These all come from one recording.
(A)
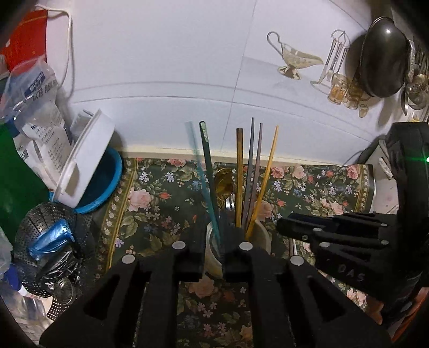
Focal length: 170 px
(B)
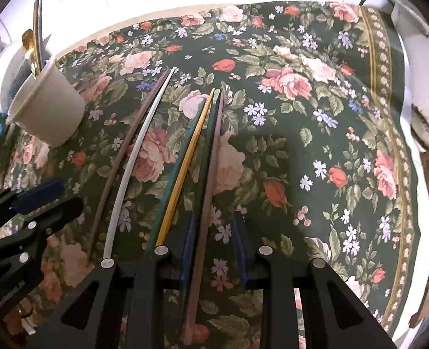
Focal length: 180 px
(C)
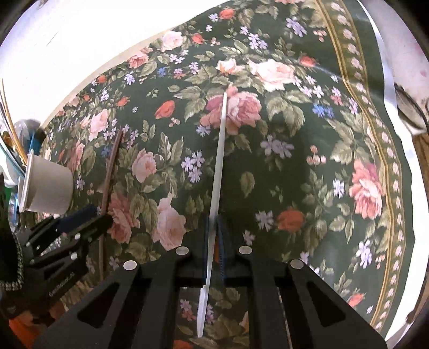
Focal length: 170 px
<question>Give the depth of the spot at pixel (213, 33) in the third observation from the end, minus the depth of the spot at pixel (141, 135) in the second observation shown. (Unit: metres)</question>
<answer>0.043 m</answer>
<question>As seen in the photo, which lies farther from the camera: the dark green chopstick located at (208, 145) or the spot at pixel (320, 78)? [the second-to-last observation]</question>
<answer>The spot at pixel (320, 78)</answer>
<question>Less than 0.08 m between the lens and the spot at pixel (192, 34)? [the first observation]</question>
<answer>No</answer>
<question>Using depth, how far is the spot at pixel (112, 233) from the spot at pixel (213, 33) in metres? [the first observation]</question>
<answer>0.396 m</answer>
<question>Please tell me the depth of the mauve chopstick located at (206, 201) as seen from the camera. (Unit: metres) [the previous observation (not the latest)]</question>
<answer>0.134 m</answer>
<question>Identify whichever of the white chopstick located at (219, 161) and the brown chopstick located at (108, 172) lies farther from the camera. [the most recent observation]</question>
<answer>The brown chopstick</answer>
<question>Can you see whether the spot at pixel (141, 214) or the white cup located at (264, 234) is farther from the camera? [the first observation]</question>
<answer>The spot at pixel (141, 214)</answer>
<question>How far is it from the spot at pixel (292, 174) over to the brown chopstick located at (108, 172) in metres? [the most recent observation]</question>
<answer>0.203 m</answer>
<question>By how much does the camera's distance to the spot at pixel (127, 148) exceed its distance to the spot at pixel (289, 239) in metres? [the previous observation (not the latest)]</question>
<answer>0.041 m</answer>
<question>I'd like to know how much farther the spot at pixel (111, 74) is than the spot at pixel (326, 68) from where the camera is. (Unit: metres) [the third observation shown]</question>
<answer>0.096 m</answer>
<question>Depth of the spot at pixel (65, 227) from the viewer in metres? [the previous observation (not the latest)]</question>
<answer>0.134 m</answer>
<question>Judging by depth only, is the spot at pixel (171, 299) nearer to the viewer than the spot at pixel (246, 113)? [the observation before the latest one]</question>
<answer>Yes</answer>
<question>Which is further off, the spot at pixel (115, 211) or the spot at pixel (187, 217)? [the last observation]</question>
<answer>The spot at pixel (115, 211)</answer>
